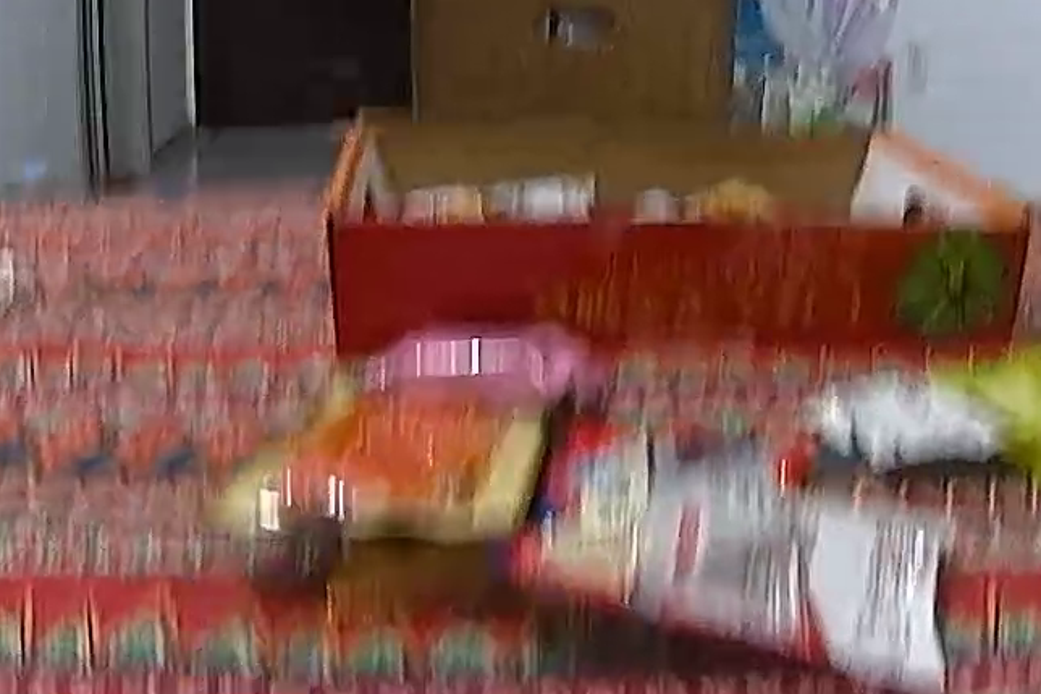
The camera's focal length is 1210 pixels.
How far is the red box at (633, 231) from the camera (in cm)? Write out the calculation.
Physical span ≈ 32.1 cm
Opposite edges: (330, 234), (1027, 228)
Span in pixels = √((1027 − 330)² + (234 − 228)²) = 697 px
Depth = focal length × physical span ÷ span in pixels = 1210 × 32.1 ÷ 697 = 55.7 cm
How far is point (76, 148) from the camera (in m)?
3.230
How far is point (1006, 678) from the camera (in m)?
0.336
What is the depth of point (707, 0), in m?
1.391
